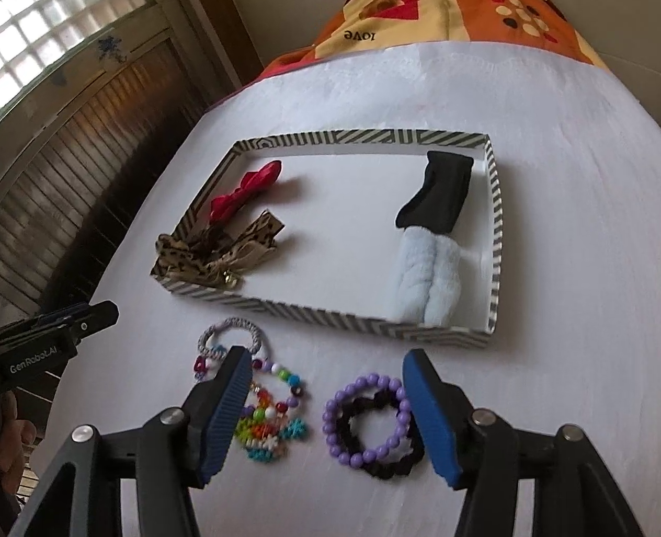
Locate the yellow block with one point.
Not in frame.
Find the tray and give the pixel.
(334,314)
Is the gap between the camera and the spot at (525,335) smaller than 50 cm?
Yes.
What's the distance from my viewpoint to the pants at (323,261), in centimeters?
Not in frame.
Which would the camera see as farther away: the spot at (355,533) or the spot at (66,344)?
spot at (355,533)
